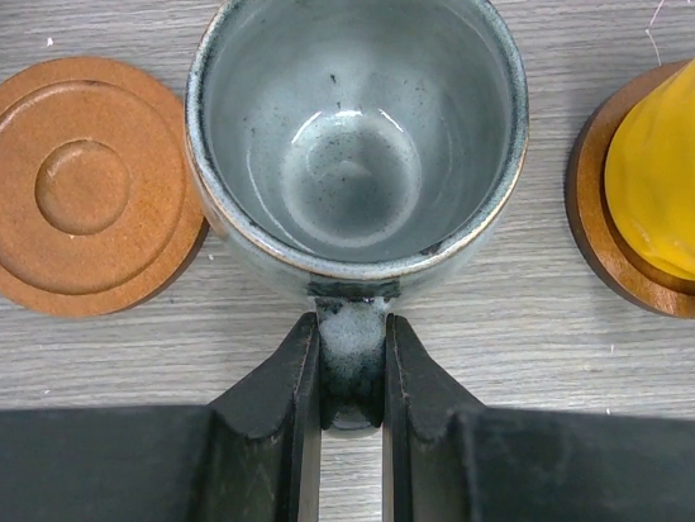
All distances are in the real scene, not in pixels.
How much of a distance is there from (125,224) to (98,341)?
5.2 cm

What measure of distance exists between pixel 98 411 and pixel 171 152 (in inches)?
7.53

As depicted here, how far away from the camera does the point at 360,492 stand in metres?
0.206

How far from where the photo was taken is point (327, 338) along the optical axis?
0.123 metres

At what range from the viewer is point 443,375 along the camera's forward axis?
0.097m

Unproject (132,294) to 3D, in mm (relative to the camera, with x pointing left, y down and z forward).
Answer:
(88, 14, 203)

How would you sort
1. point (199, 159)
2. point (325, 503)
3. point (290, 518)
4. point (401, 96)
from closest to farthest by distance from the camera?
point (290, 518) → point (199, 159) → point (401, 96) → point (325, 503)

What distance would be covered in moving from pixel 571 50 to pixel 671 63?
0.041 meters

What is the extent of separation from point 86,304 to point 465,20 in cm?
17.6

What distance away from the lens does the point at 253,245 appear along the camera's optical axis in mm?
113

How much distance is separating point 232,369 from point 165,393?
0.030 meters

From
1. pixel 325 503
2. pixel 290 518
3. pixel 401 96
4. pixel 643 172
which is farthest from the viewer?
pixel 325 503

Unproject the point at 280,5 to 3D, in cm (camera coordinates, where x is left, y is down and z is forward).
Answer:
(1.7, -6.4, 12.4)

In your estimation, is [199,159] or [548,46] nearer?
[199,159]

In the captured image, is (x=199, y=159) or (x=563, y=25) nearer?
(x=199, y=159)

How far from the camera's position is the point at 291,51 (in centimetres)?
13.8

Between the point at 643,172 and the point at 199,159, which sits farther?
the point at 643,172

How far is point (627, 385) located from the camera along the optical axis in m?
0.208

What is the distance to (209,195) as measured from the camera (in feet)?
0.375

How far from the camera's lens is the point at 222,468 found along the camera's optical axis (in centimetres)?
4.2

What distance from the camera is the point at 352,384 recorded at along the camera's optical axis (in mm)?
122

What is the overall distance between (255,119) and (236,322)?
0.323ft

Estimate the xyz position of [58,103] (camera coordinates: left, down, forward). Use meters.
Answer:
(0.122, -0.067, 0.211)
